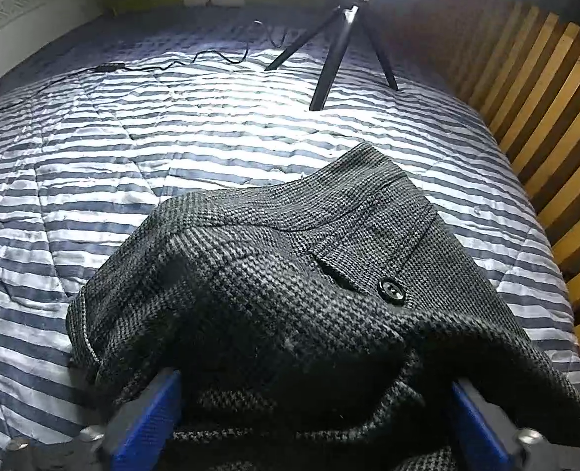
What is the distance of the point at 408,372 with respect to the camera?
0.09 metres

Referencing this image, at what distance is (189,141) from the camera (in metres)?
0.29

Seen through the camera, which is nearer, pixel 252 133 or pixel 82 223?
pixel 82 223

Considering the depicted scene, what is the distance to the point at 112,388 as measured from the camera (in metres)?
0.11

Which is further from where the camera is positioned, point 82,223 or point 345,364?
point 82,223

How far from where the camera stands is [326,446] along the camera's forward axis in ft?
0.30

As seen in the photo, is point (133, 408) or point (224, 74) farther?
point (224, 74)

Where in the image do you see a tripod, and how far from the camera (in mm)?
(343, 47), 334 mm

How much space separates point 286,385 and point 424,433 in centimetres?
5.5

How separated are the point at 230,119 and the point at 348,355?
300mm

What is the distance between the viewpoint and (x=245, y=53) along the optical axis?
482mm

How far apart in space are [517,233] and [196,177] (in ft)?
1.08

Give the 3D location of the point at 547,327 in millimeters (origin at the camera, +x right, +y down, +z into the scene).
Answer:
(235, 76, 202)

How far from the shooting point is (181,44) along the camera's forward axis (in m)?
0.52

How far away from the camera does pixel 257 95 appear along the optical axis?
369 millimetres

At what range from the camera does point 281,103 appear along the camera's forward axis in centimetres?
36.0

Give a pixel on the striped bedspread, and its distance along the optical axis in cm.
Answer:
(59,196), 23.7 cm

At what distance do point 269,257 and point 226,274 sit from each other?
0.02 m

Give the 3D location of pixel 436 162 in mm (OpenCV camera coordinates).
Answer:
(166, -89, 325)
